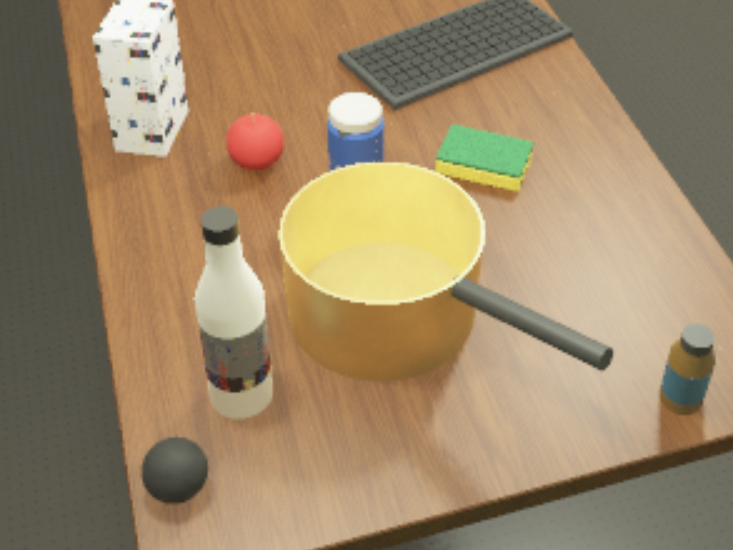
What's the distance from my viewpoint to the sponge seen at (484, 158)? Measure in centimeters. Leave out the unit. -> 132.0
What's the distance from my viewpoint to the bottle seen at (231, 321)? Measure in centimeters. Leave out the unit. -> 100.1
What's the distance from my viewpoint to the ball seen at (173, 471)? Measure in centimeters. Leave out the unit. -> 100.0
What's the distance from my viewpoint to pixel (243, 416)? Measure in centimeters. Leave out the unit. -> 109.8
What's the distance from my viewpoint to pixel (331, 153)? Measure in centimeters. Leave out the unit. -> 124.5
What's the distance from my viewpoint to pixel (466, 316)? Measure in centimeters. Leave out the unit. -> 112.4
